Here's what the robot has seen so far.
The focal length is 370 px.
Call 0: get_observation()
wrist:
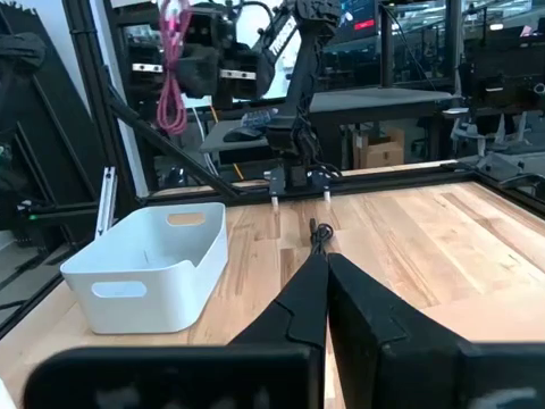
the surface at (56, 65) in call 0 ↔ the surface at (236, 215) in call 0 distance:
2.6 metres.
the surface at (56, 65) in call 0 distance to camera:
2.6 metres.
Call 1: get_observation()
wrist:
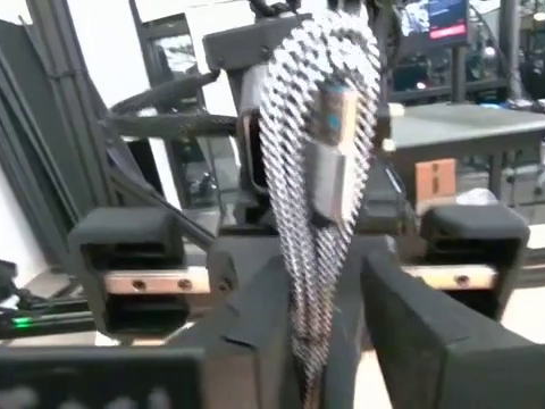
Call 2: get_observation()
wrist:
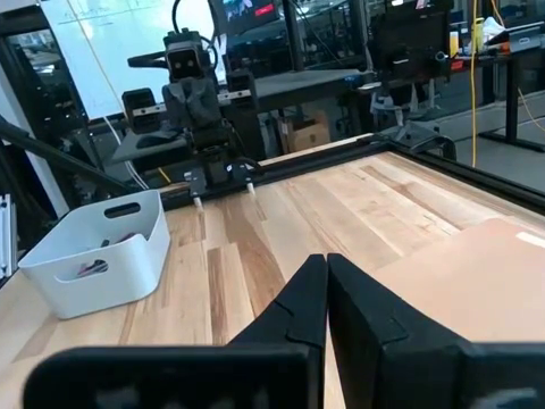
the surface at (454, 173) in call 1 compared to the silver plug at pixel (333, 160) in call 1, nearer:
The silver plug at pixel (333, 160) in call 1.
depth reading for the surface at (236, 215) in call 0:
0.7 metres.
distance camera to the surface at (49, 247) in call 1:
2.5 metres.
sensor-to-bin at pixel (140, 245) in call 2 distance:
0.4 metres.
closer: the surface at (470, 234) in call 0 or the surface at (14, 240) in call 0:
The surface at (470, 234) in call 0.
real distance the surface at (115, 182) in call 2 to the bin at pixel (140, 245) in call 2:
0.3 metres.
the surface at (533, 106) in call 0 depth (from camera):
2.2 metres.
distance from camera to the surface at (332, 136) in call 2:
3.6 metres.
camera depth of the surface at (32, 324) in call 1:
0.6 metres.
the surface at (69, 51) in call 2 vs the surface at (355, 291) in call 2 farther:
The surface at (69, 51) in call 2.
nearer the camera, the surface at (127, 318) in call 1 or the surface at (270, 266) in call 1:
The surface at (270, 266) in call 1.
